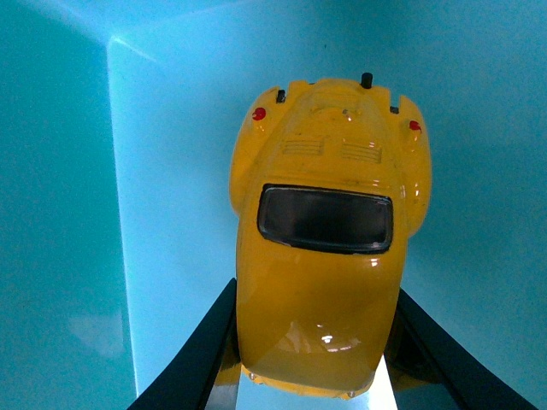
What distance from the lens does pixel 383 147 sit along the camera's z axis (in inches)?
2.84

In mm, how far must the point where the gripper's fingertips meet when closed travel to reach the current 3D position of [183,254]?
90

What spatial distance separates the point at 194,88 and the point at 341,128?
11.8 centimetres

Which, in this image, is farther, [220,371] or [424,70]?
[424,70]

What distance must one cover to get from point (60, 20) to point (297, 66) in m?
0.107

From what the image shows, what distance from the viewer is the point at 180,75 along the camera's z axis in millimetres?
170

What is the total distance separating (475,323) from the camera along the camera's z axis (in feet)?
0.440

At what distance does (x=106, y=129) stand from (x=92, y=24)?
4.8 centimetres

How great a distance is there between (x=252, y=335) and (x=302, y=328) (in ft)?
0.037

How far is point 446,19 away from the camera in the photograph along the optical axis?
0.447 feet

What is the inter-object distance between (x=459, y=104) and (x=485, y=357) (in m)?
0.102

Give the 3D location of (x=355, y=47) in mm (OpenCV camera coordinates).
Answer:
(35, -70, 146)

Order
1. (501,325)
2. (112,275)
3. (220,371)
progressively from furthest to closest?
1. (112,275)
2. (501,325)
3. (220,371)

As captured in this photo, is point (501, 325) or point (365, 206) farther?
point (501, 325)

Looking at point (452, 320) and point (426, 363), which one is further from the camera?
point (452, 320)

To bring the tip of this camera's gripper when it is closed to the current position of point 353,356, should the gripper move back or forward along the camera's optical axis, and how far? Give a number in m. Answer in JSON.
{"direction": "back", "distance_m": 0.028}

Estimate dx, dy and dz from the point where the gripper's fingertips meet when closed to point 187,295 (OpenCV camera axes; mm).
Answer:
(-53, 22, 72)

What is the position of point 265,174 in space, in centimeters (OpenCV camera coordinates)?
(-0.2, -0.7, 7.2)

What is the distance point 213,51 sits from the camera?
0.535 feet

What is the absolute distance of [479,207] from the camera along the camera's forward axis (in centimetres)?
13.3

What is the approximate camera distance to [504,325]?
0.131 metres

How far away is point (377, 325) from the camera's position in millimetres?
72

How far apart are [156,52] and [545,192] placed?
0.603 ft

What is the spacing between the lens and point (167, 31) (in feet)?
0.552

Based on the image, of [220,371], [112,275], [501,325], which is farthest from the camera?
[112,275]

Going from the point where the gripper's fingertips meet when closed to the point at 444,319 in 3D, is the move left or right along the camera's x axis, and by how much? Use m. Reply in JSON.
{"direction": "right", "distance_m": 0.061}

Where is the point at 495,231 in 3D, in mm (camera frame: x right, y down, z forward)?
(86, 9, 131)
